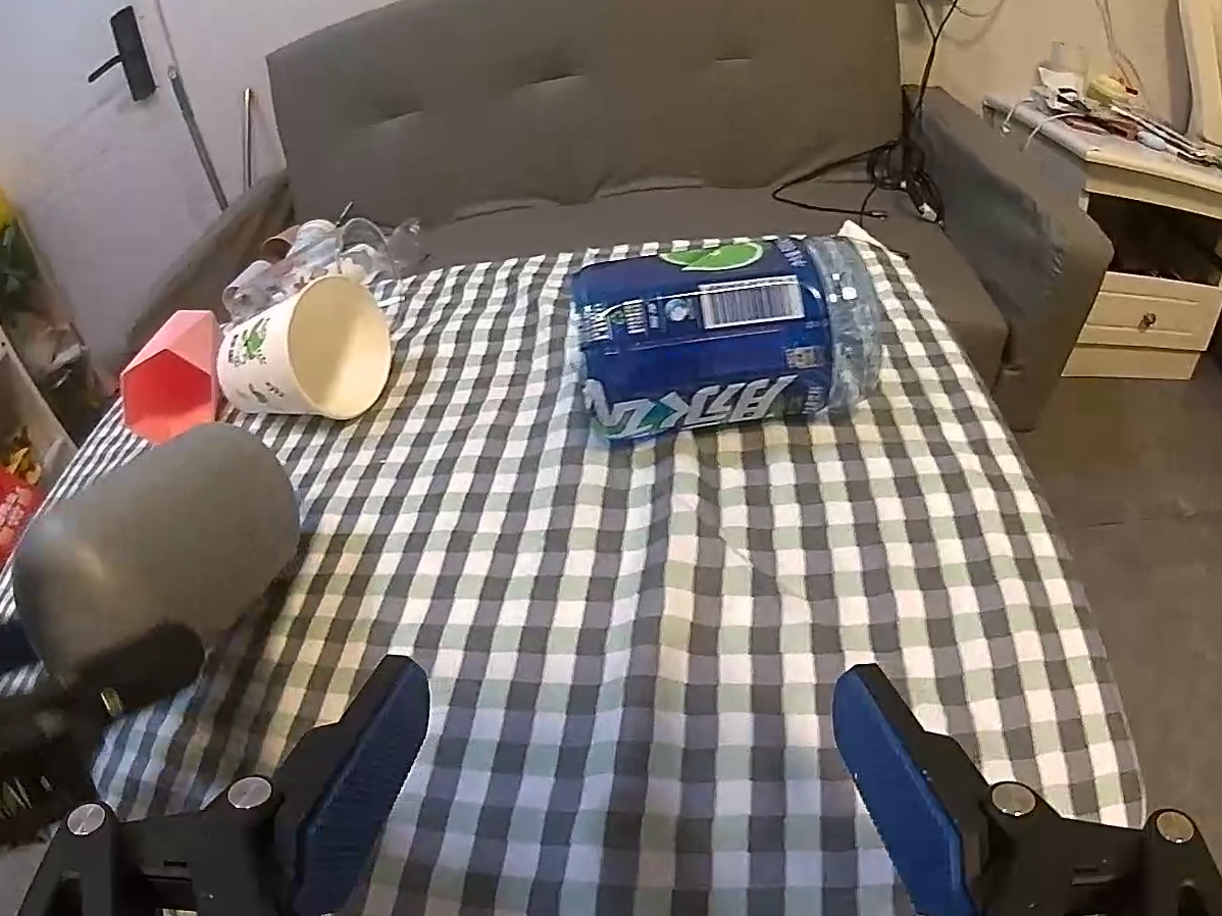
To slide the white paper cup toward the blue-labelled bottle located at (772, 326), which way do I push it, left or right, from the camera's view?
right

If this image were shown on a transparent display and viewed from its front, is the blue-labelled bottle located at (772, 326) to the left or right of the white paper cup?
right

